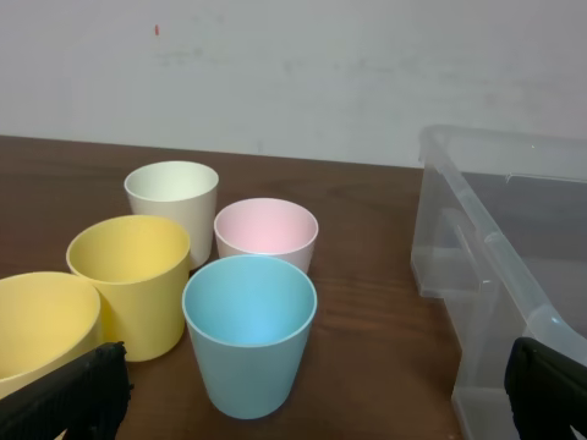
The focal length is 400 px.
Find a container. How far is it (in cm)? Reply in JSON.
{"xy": [555, 256], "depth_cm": 41.9}
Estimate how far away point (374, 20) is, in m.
0.50
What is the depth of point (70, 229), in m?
0.41
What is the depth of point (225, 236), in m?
0.34
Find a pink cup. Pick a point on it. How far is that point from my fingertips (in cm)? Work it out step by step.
Where the fingertips would meet: pixel (306, 361), depth ≈ 9.5 cm
Pink cup: pixel (264, 226), depth ≈ 36.8 cm
Ahead = object depth - fingertip depth = 36.8 - 9.5 = 27.3 cm
Right of the fingertips ≈ -4.1 cm
Down from the fingertips ≈ -2.9 cm
Straight-line distance = √(ahead² + right² + down²) = √(27.3² + (-4.1)² + (-2.9)²) = 27.8 cm
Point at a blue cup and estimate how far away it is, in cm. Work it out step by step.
Location: (251, 297)
Edge pixels: (237, 256), (278, 407)
Apparent size = √((278 - 237)² + (407 - 256)²) = 156 px
Actual size ≈ 10.0 cm
Distance = focal length · actual size / apparent size = 400 · 10.0 / 156 = 25.6 cm
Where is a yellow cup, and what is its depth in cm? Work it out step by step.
Location: (129, 251)
Edge pixels: (113, 219), (175, 344)
Apparent size = √((175 - 113)² + (344 - 219)²) = 140 px
Actual size ≈ 10.6 cm
Distance = focal length · actual size / apparent size = 400 · 10.6 / 140 = 30.3 cm
